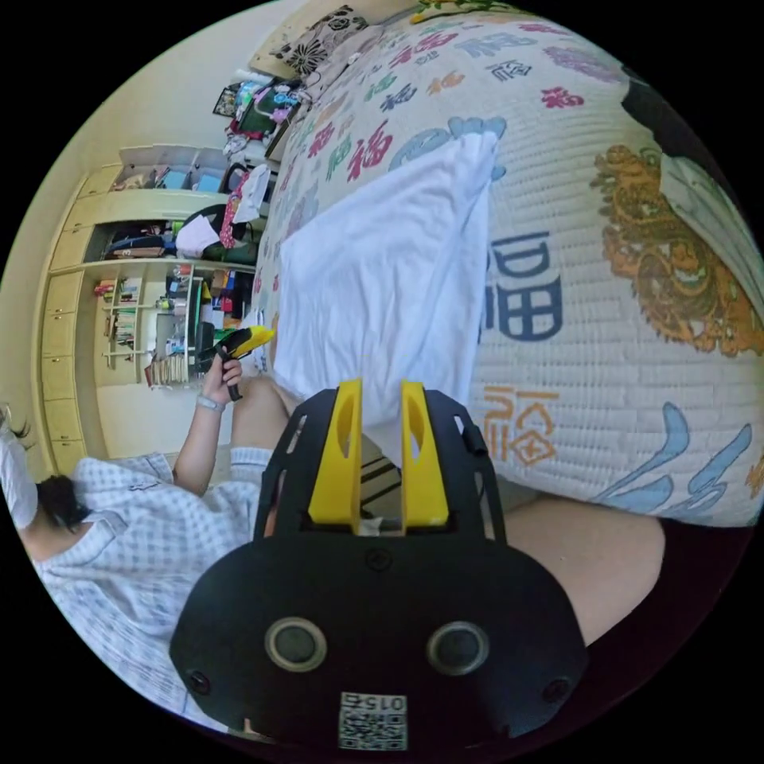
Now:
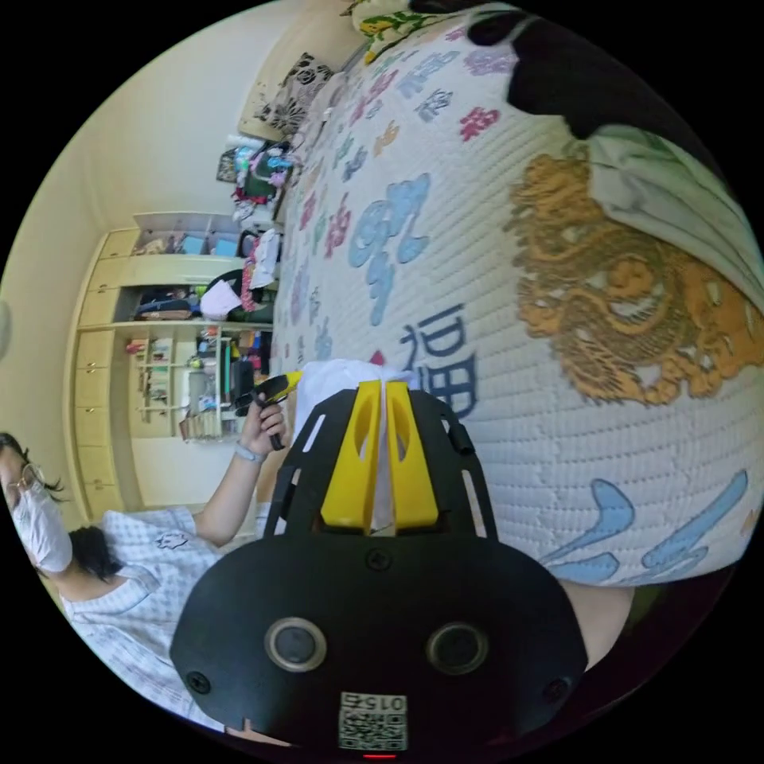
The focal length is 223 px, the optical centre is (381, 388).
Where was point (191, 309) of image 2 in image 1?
[165, 245]
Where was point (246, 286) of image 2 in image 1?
[227, 221]
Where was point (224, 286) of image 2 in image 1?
[202, 221]
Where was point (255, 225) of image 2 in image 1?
[245, 160]
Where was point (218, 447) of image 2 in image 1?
[184, 393]
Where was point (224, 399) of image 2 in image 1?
[192, 342]
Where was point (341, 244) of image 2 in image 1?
[376, 165]
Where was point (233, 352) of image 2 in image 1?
[204, 293]
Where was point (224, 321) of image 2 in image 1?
[199, 259]
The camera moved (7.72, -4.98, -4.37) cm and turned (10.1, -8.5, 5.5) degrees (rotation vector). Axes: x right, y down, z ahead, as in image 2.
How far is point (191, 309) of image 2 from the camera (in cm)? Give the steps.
Match in image 1: (165, 245)
Lens distortion: too large to triangulate
Depth by eye ≈ 206.4 cm
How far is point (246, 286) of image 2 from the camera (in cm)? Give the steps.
Match in image 1: (227, 221)
Lens distortion: too large to triangulate
Depth by eye ≈ 162.7 cm
